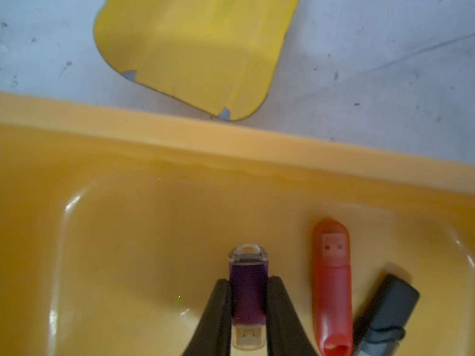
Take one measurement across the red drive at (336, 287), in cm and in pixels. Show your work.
Actual size: about 1.7 cm
Edge pixels: (313, 288), (351, 287)
Size in pixels = sqrt((351 - 313)^2 + (288 - 287)^2) = 38 px
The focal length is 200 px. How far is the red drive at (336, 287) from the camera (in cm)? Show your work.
Distance = focal length * actual size / size in pixels = 200 * 1.7 / 38 = 8.9 cm
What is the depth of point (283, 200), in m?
0.10
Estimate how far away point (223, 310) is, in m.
0.07
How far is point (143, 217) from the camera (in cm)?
10.5
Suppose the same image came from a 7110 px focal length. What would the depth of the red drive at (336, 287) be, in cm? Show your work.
Distance = focal length * actual size / size in pixels = 7110 * 1.7 / 38 = 318.1 cm
